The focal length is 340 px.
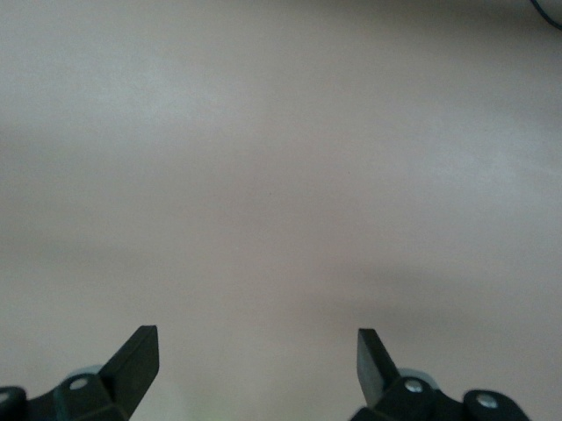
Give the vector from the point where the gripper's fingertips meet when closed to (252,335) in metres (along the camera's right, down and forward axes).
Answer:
(-0.047, 0.172, 0.471)

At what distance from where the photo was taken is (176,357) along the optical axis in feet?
2.11

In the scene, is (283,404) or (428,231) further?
(283,404)

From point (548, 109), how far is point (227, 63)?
54.7 centimetres

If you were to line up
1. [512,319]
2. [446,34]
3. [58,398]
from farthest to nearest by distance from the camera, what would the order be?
[512,319] > [446,34] > [58,398]

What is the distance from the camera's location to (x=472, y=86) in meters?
0.57

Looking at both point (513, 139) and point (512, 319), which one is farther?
point (512, 319)

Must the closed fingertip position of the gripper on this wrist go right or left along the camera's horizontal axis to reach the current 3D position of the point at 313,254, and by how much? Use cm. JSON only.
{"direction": "right", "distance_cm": 6.4}

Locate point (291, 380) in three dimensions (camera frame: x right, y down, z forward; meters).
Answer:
(0.017, 0.323, 0.647)

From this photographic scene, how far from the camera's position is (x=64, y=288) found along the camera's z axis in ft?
2.05

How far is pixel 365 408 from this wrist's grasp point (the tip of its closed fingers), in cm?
7.9

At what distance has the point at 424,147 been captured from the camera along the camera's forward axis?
58.2 cm

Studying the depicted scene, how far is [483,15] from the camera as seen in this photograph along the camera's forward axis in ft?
1.80

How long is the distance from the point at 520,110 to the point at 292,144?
1.280 ft

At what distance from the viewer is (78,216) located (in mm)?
605

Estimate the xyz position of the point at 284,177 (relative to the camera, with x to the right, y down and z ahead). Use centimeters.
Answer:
(0.1, -6.0, 59.2)

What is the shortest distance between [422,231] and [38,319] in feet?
2.40

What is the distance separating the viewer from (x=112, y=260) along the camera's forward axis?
617 mm

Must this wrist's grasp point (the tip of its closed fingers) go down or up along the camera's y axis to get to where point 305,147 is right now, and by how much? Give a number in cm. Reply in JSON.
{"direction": "up", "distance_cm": 17.0}

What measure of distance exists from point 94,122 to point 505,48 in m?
0.70

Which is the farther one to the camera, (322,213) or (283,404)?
(283,404)

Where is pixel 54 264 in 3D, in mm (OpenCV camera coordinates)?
(-421, 97, 619)

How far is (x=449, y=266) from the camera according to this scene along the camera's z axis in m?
0.61

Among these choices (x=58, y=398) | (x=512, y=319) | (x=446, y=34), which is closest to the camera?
(x=58, y=398)

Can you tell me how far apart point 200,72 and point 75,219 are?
1.131 ft

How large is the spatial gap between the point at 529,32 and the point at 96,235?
818 mm

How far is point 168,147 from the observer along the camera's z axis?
58.6 cm
